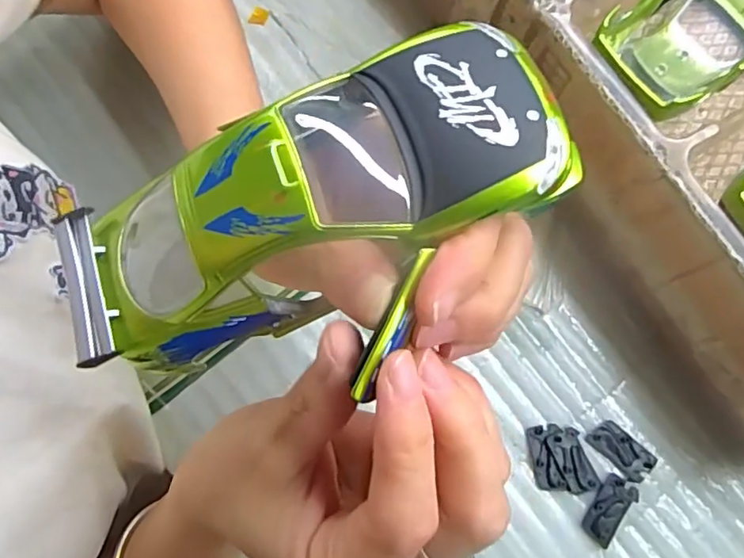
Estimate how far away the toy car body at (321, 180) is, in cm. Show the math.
Edge pixels: (72, 329), (557, 100)
True span ≈ 13.3 cm
Apparent span = √((557 − 72)² + (329 − 100)²) = 536 px
Focal length ≈ 560 px
Distance = focal length × true span ÷ apparent span = 560 × 13.3 ÷ 536 = 13.9 cm
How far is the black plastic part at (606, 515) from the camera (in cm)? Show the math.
Edge pixels: (625, 480), (588, 535)
True span ≈ 3.4 cm
Apparent span = √((625 − 588)² + (535 − 480)²) = 66 px
Distance = focal length × true span ÷ apparent span = 560 × 3.4 ÷ 66 = 28.8 cm
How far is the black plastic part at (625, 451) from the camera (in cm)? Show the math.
Edge pixels: (598, 425), (648, 472)
True span ≈ 3.6 cm
Apparent span = √((648 − 598)² + (472 − 425)²) = 69 px
Distance = focal length × true span ÷ apparent span = 560 × 3.6 ÷ 69 = 29.2 cm
